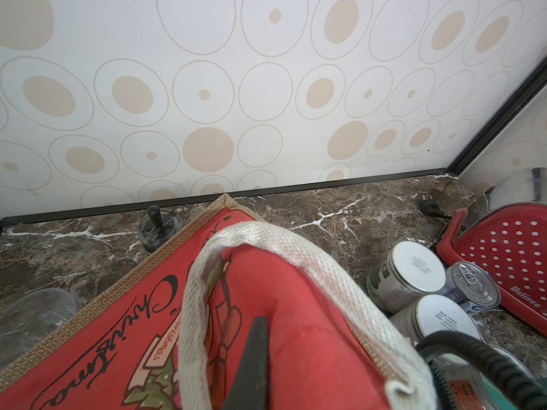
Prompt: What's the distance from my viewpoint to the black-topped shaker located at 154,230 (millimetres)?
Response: 328 millimetres

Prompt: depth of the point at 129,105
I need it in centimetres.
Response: 37.2 centimetres

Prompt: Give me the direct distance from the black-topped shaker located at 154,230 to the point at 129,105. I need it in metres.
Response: 0.205 metres

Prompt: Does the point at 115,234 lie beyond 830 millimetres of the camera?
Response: no

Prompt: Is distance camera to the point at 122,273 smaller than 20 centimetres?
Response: no

